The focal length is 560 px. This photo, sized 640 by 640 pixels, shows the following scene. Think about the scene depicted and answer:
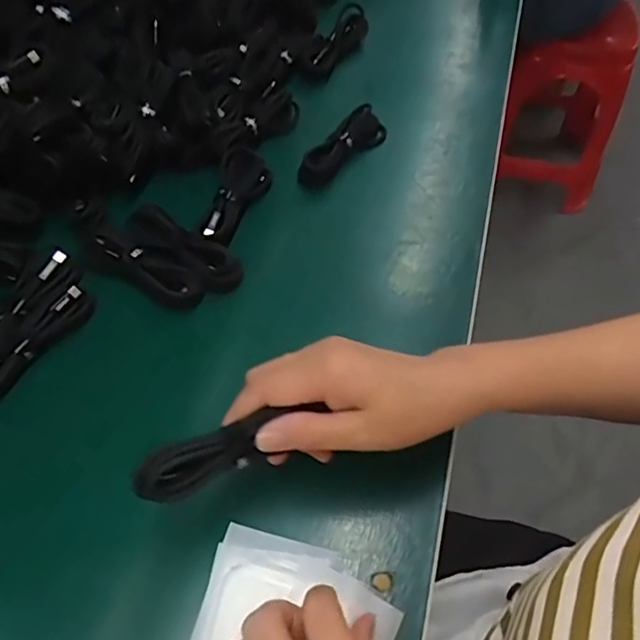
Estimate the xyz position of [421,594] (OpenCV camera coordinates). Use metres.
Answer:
(0.059, 0.159, 0.325)

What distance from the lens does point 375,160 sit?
0.538 m

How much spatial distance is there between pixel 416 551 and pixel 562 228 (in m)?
1.577

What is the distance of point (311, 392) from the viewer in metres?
0.302

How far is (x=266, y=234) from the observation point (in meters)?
0.588

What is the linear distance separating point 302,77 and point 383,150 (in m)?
0.128

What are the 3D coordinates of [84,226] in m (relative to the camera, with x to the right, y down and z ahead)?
(-0.195, -0.078, 0.467)

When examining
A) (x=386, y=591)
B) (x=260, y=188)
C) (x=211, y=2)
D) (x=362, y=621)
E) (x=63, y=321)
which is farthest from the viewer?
(x=211, y=2)

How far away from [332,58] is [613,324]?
0.406 m

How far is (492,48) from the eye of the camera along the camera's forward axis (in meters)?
0.626

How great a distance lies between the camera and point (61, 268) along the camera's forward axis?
0.444m

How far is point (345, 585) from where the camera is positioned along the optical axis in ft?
1.022

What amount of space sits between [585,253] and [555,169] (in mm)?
391

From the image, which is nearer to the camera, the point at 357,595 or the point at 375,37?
the point at 357,595

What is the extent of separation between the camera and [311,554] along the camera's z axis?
0.335 m

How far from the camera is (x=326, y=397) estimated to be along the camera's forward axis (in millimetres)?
301

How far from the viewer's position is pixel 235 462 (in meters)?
0.302

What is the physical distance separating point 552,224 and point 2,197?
1.594 m

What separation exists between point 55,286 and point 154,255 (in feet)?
0.253

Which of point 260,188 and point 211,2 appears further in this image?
point 211,2

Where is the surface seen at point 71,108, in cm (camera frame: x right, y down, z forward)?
(-20.2, -17.2, 45.6)

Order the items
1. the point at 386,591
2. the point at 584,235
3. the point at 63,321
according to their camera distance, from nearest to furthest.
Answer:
the point at 386,591 → the point at 63,321 → the point at 584,235

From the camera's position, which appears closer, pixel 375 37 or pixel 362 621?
pixel 362 621
